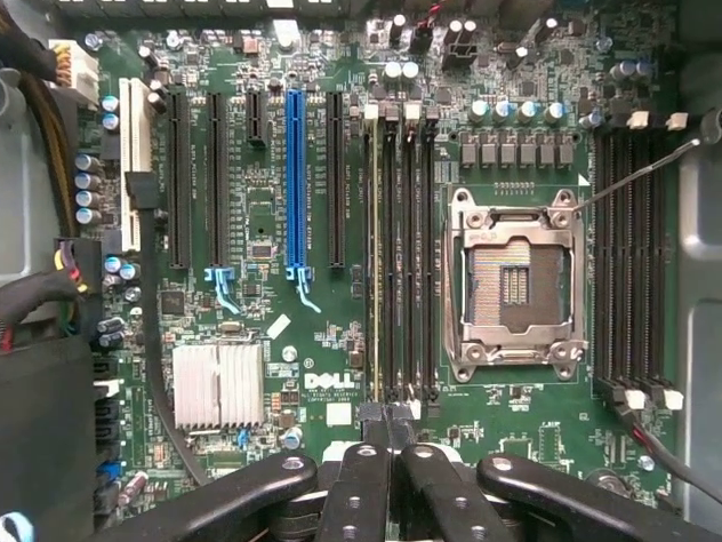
Query: What is the depth value of the open processor socket at pixel (514,277)?
[A] 0.240 m
[B] 0.169 m
[C] 0.118 m
Result: A
Query: What's the depth to point (258,73)?
[A] 0.144 m
[B] 0.238 m
[C] 0.088 m
[D] 0.053 m
Result: B
Query: What depth would a depth sensor at the camera report for the motherboard at pixel (327,341)?
[A] 0.416 m
[B] 0.240 m
Result: B
Query: From the motherboard at pixel (327,341), how far is the ram at pixel (374,260)?
[A] 0.080 m
[B] 0.050 m
[C] 0.031 m
Result: B
Query: Is the ram at pixel (374,260) more distant from the camera than 0.1 m?
[A] No
[B] Yes
Result: B
Query: Based on this photo, what's the distance between the open processor socket at pixel (514,277) and point (69,186)?
[A] 0.332 m
[B] 0.119 m
[C] 0.168 m
[D] 0.236 m
Result: D
Query: Depth to point (391,226), please.
[A] 0.412 m
[B] 0.239 m
Result: B
